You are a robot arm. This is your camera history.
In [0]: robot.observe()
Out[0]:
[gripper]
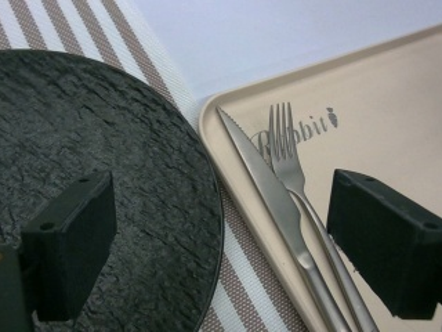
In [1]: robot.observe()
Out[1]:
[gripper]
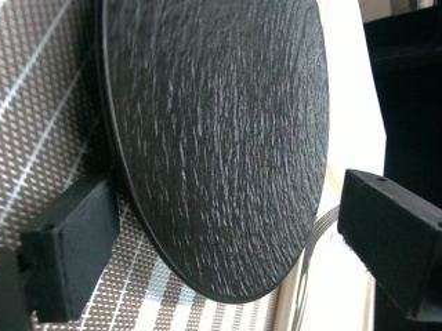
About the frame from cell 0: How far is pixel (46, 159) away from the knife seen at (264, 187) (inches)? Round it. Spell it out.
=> six inches
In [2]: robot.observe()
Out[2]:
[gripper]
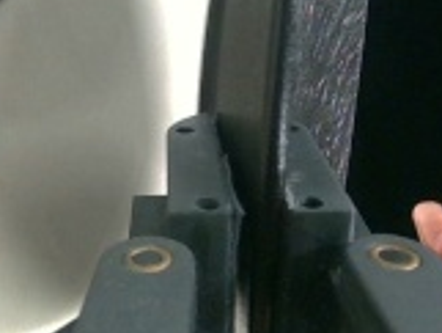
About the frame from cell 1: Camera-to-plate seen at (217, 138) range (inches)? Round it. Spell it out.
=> six inches
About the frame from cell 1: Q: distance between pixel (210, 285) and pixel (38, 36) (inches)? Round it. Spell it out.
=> four inches
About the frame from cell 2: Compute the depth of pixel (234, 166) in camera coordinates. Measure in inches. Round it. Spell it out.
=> four inches
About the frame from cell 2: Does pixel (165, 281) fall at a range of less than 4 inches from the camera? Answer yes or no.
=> yes
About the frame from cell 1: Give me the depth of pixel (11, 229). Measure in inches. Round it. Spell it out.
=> three inches
